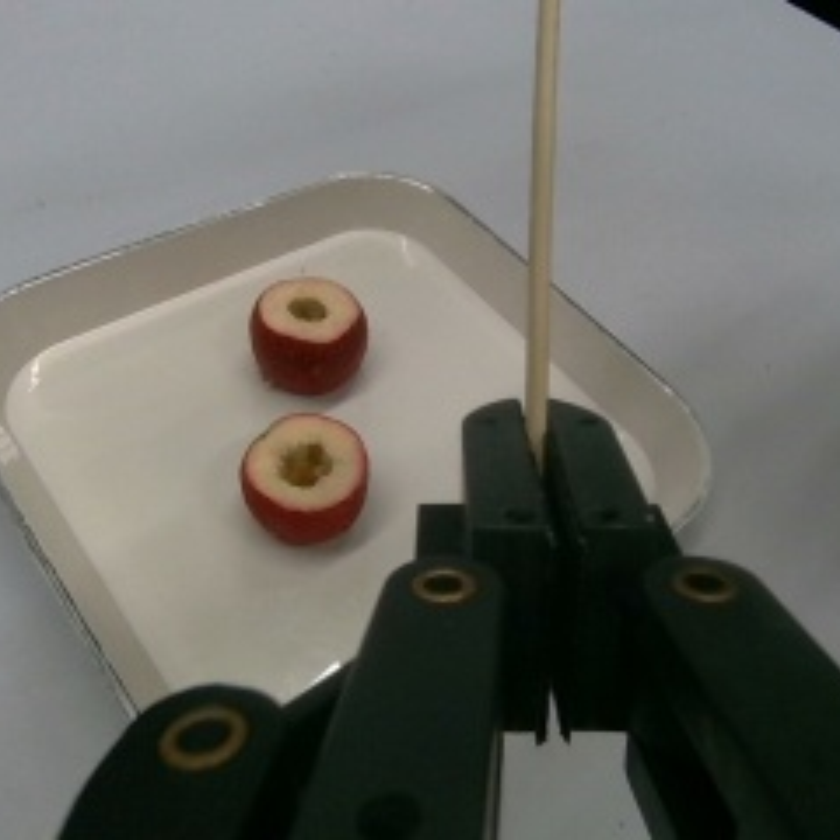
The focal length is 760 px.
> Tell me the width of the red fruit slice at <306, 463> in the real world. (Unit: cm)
I'd put it at 3 centimetres.
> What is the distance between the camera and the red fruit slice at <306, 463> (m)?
Approximately 0.18 metres.
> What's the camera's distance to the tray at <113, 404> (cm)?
It's 20 centimetres away.
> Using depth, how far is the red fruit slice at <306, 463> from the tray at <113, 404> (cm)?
Roughly 6 centimetres in a straight line.
